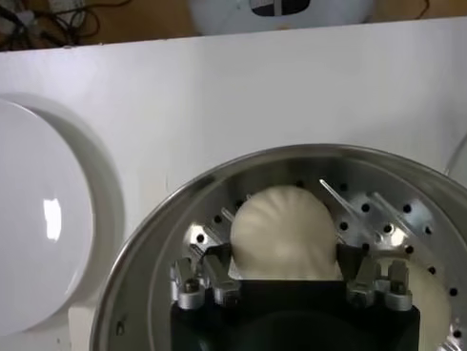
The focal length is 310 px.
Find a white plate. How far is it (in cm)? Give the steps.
Pixel: (18, 219)
Endpoints: (28, 109), (28, 328)
Size in pixels = 328 - 109 = 219 px
Real size ≈ 29.7 cm
Distance = focal length * real size / size in pixels = 310 * 29.7 / 219 = 42.0 cm
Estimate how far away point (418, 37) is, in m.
0.382
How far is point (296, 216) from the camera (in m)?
0.228
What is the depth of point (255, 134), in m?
0.402
